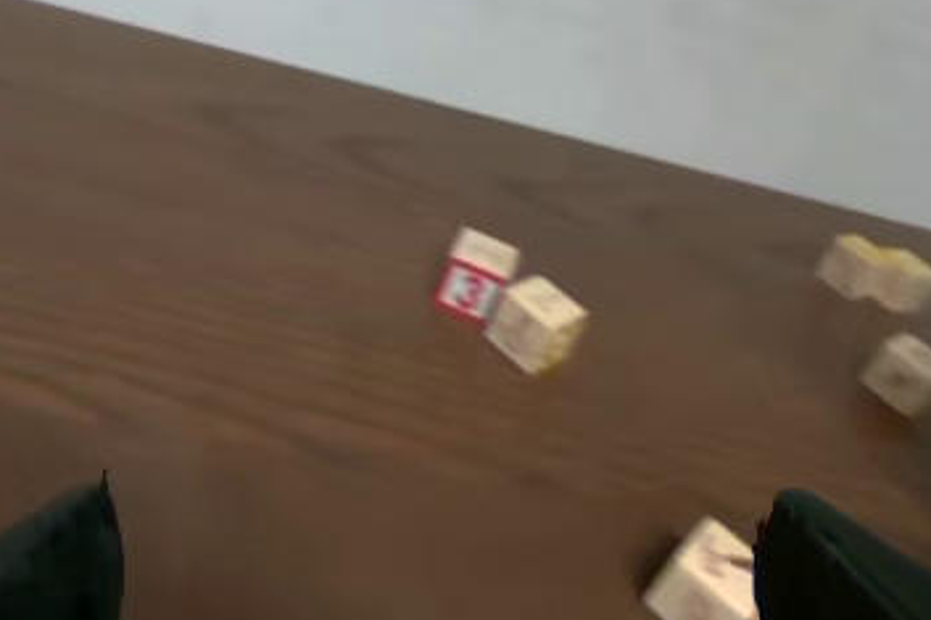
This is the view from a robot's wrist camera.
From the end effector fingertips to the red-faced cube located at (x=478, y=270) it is 313 mm.
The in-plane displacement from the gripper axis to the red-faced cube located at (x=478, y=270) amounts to 18 mm to the right and 125 mm down.
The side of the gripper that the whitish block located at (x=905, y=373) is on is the right.
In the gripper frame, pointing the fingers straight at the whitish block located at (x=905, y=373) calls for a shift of 253 mm to the right and 202 mm down.
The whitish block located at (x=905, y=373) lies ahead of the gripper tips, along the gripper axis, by 312 mm.
